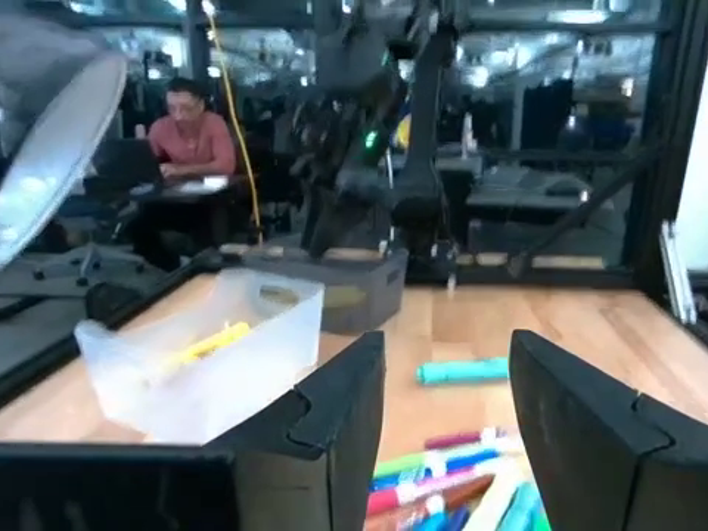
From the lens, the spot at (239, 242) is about 2.585 meters away.
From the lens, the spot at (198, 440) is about 0.389 meters away.
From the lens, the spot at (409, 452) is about 0.375 meters away.
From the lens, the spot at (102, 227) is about 3.561 meters away.
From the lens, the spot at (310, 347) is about 0.492 meters away.
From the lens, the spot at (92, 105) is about 0.293 meters away.
